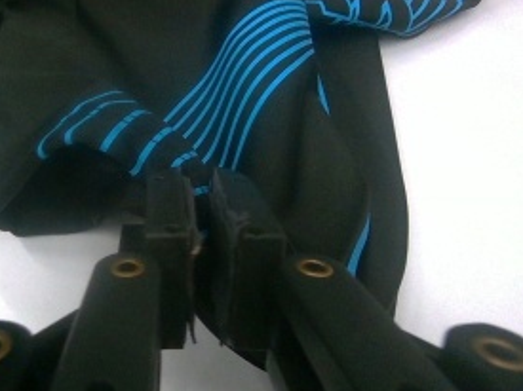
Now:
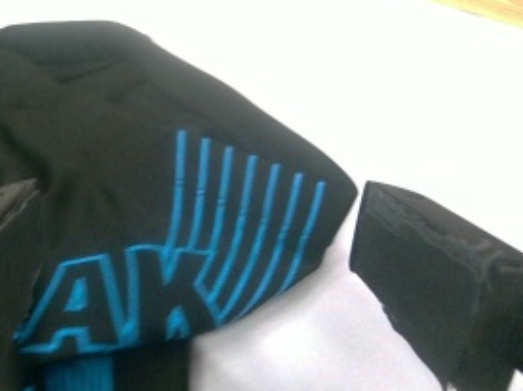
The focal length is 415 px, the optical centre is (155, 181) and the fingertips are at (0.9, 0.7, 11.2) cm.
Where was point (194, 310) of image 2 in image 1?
[396, 7]
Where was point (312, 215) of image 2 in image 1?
out of view
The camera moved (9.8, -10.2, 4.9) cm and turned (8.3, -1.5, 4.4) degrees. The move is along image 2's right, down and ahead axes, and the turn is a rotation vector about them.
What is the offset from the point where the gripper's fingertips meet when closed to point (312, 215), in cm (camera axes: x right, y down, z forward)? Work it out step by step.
Same point in image 1: out of view, so can't triangulate
Depth ≈ 17.4 cm
Right of the camera = (x − centre x) × depth / focal length = (312 − 155) × 17.4 / 415 = 6.6 cm
Down from the camera = (y − centre y) × depth / focal length = (215 − 181) × 17.4 / 415 = 1.4 cm
Offset = (right, down, depth) − fingertips = (6.6, 1.4, 17.4) − (0.9, 0.7, 11.2) = (5.7, 0.7, 6.2) cm
If I closed now, would that point be between the fingertips? no
